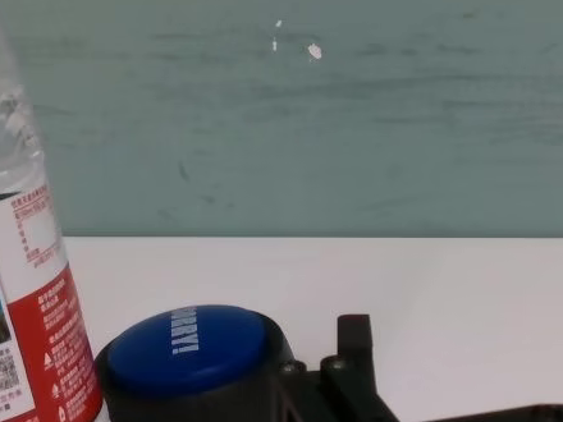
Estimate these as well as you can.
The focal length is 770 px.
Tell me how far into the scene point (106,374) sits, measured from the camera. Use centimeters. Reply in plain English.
The camera sees point (106,374) at a depth of 31.1 cm.
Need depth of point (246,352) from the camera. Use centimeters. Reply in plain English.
Point (246,352) appears at a camera distance of 30.6 cm.
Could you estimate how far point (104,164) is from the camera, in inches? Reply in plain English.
Point (104,164) lies at roughly 22.3 in from the camera.
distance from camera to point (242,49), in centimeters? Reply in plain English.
The estimated depth of point (242,49) from the camera is 50.1 cm.
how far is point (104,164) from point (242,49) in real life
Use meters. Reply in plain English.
The distance separating point (242,49) and point (104,164) is roughly 0.139 m.
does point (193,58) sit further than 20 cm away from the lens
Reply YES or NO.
YES
